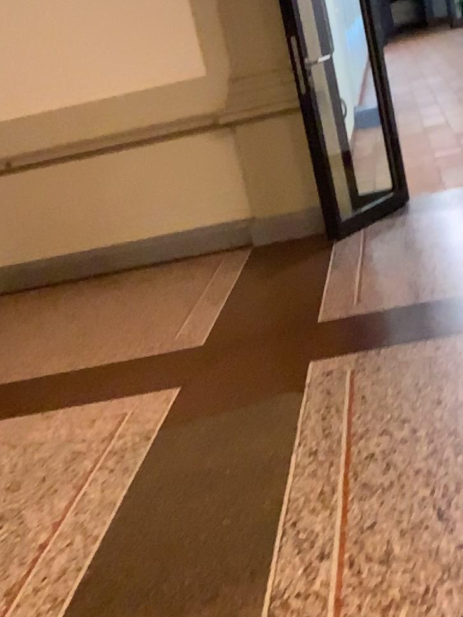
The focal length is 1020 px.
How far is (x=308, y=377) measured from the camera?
399 cm

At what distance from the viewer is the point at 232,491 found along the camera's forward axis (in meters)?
3.15

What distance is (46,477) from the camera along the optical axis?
3.66 meters

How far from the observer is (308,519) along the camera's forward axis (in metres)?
2.84

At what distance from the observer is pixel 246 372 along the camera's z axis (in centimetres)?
426

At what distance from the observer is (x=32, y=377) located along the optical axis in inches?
192
